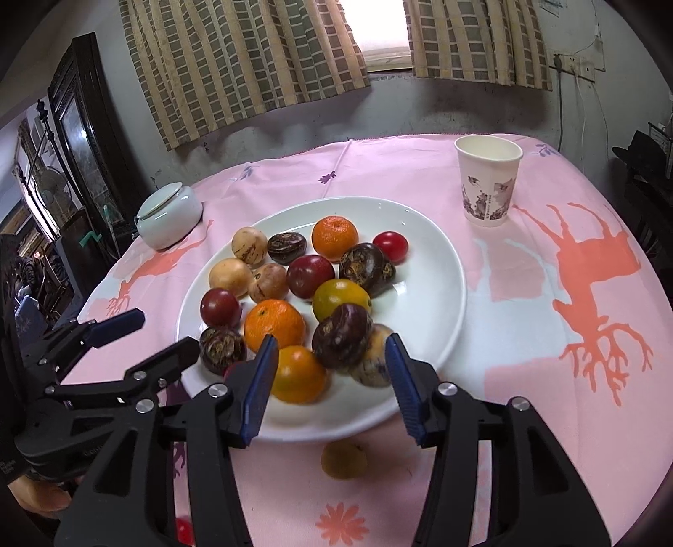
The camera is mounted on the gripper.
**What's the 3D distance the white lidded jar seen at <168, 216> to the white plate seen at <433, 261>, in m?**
0.412

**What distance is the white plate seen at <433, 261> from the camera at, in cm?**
20.8

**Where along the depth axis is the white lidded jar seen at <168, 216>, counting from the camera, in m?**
0.371

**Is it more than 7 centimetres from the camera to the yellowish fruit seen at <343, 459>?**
yes

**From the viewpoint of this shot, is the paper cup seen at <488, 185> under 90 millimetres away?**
no

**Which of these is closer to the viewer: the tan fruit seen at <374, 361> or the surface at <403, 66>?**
tan fruit seen at <374, 361>

